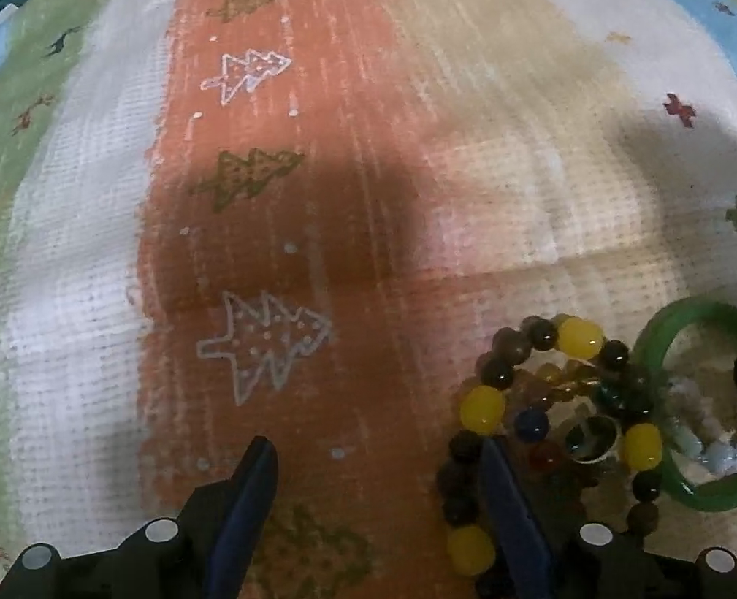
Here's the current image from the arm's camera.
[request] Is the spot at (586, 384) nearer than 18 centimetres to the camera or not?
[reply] Yes
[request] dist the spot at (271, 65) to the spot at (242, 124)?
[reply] About 3.8 centimetres, straight-line.
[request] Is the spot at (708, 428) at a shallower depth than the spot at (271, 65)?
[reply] Yes
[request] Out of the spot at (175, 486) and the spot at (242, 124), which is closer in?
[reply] That's the spot at (175, 486).
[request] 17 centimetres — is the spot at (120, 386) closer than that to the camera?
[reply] Yes
